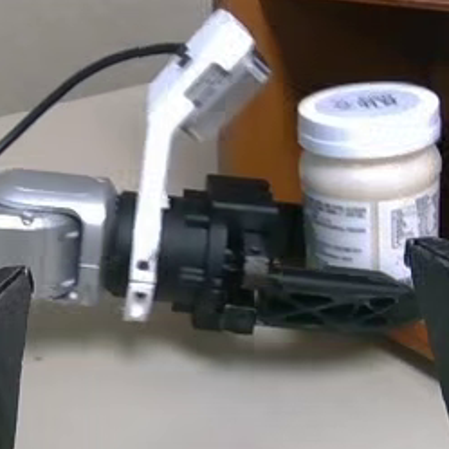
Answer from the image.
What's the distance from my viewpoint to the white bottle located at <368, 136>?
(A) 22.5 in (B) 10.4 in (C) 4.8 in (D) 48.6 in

(B) 10.4 in

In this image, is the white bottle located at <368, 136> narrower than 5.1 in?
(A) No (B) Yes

(B) Yes

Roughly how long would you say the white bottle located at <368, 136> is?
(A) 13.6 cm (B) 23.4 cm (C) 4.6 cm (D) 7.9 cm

(D) 7.9 cm

